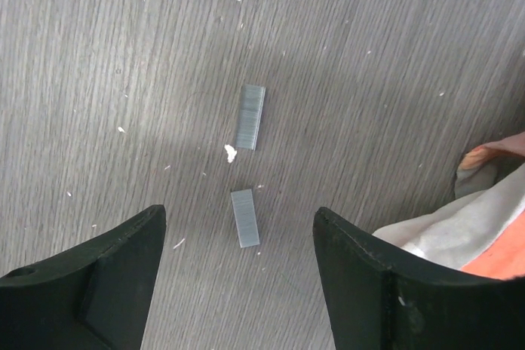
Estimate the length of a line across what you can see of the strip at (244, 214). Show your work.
True size ≈ 3.6 cm
Endpoints: (240, 190), (250, 246)
Apparent size = √((250 - 240)² + (246 - 190)²) = 57 px
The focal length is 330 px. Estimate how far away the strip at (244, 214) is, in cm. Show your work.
Depth = focal length × true size / apparent size = 330 × 3.6 / 57 = 20.8 cm
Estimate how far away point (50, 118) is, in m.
0.18
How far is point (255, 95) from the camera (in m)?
0.18
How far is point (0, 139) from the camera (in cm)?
17.8
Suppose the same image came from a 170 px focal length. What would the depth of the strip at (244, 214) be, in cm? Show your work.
Depth = focal length × true size / apparent size = 170 × 3.6 / 57 = 10.7 cm
